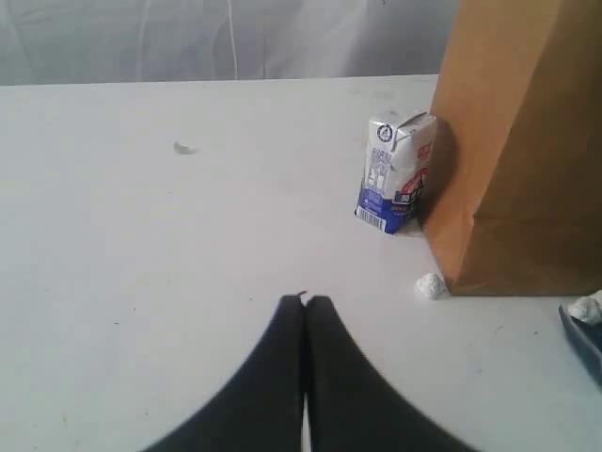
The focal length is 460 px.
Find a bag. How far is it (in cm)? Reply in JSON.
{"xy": [511, 217], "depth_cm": 30.8}
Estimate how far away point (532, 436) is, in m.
0.265
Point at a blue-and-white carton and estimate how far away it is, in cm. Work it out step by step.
Position in the image: (400, 137)
Edges: (365, 166), (426, 175)
Apparent size = √((426 - 365)² + (175 - 166)²) = 62 px
Real size ≈ 5.1 cm
Depth = focal length × real size / apparent size = 460 × 5.1 / 62 = 37.8 cm
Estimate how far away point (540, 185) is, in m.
0.293
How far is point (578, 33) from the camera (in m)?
0.234
